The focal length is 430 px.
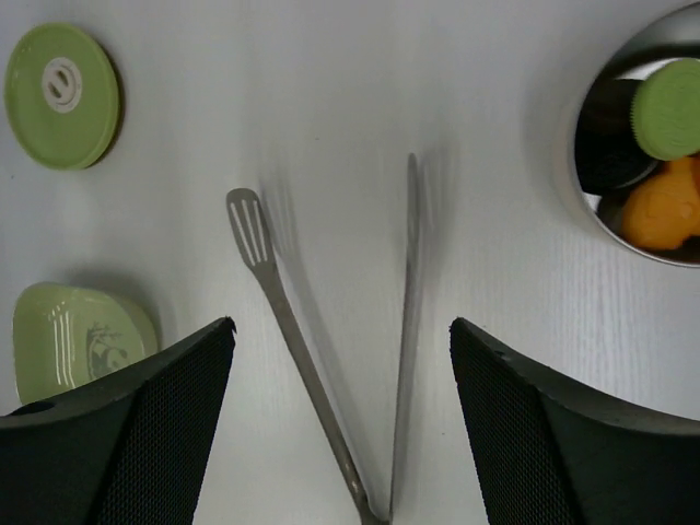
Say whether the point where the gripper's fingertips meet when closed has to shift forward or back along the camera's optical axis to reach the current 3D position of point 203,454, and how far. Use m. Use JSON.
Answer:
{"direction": "back", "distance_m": 0.030}

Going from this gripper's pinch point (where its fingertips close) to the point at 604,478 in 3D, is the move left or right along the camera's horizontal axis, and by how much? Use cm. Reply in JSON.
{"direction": "right", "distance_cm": 4.1}

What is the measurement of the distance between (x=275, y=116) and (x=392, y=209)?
0.355ft

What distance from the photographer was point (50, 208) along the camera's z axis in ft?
1.25

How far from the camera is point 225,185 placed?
0.33 m

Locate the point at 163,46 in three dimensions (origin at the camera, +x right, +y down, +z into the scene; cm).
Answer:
(-14.3, -16.8, 32.5)

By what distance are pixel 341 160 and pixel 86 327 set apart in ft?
0.92

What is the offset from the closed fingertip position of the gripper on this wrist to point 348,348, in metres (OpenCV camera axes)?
(0.003, 0.040, 0.165)

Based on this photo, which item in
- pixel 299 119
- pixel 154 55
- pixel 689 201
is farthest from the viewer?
pixel 154 55

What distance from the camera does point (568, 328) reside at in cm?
26.8

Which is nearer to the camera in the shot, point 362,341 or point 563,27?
point 563,27

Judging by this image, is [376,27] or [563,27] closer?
[563,27]

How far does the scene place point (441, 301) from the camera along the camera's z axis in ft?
0.95

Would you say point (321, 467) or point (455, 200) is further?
point (321, 467)

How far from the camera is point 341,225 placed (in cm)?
30.3

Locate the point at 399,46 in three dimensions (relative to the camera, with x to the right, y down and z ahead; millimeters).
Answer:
(32, -142, 274)

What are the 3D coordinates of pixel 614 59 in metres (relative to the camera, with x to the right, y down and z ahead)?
(0.150, -0.117, 0.240)

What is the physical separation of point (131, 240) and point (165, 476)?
1.012ft

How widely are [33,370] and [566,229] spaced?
1.475 ft

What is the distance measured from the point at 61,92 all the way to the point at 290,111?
0.662ft

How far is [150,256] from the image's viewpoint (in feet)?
1.17

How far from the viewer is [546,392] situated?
0.09m

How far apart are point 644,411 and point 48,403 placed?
0.11 metres

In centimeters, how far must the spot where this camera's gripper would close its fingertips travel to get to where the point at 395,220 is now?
15.5

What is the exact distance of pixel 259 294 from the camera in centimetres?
33.0

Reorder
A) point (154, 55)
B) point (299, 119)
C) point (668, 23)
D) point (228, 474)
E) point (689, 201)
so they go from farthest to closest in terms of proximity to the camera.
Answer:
point (228, 474) > point (154, 55) > point (299, 119) > point (668, 23) > point (689, 201)

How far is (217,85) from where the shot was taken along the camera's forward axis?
1.036ft
